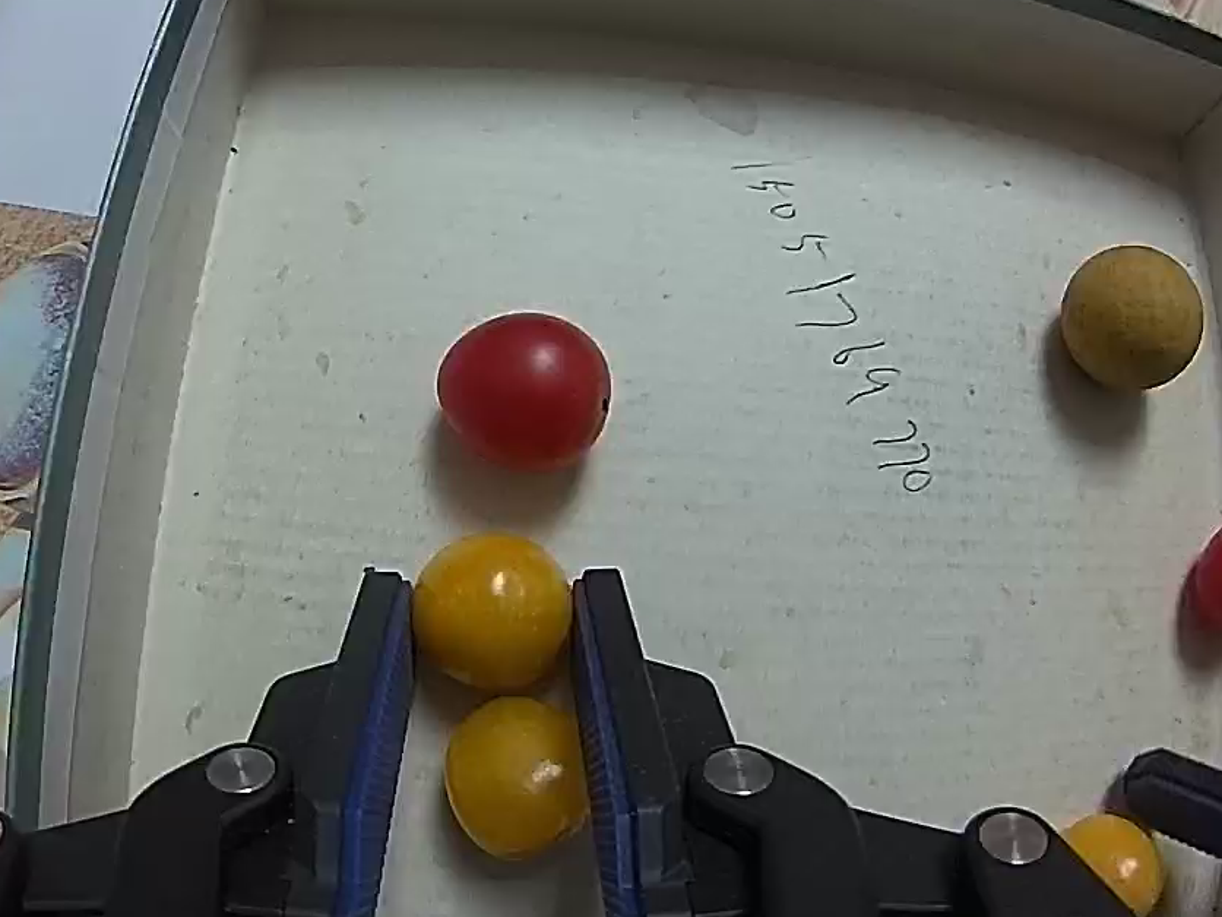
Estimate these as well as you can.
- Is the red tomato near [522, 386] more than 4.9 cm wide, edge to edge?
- No
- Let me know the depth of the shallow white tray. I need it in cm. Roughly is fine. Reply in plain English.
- The z-distance from the camera to the shallow white tray is 16 cm.
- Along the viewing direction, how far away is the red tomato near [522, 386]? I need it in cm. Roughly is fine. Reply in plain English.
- The distance from the camera to the red tomato near [522, 386] is 12 cm.
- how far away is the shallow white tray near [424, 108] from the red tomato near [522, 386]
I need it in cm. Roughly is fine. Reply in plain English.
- A straight line from the red tomato near [522, 386] to the shallow white tray near [424, 108] would be 6 cm long.
